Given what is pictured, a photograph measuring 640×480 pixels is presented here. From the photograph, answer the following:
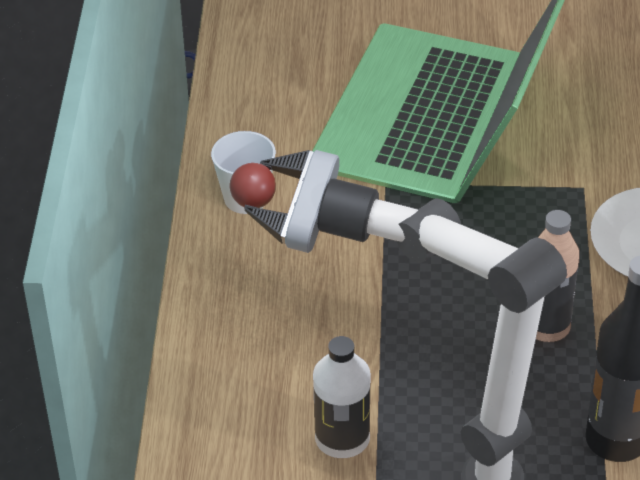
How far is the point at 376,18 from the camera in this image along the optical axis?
9.325 ft

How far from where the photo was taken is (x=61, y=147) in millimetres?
2120

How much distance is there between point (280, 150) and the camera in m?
2.639

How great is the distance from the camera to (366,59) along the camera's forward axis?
275.6 centimetres

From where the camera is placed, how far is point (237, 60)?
9.115ft

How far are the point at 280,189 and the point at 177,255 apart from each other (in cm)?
18.4

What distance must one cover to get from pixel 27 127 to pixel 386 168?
138.4 centimetres

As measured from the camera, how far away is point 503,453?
2.113 m

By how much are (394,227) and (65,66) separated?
183.4cm

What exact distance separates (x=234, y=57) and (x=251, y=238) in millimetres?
380

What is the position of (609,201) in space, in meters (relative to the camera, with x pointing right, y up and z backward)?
(0.391, 0.052, -2.528)

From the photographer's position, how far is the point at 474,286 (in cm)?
244.8

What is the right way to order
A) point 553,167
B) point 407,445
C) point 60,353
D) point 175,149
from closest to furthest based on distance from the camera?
1. point 60,353
2. point 407,445
3. point 553,167
4. point 175,149

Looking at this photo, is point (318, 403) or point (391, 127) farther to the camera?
point (391, 127)

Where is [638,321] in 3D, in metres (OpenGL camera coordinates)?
(0.356, -0.091, -2.092)

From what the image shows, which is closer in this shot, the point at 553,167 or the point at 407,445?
the point at 407,445

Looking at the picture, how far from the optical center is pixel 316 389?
2.191 metres
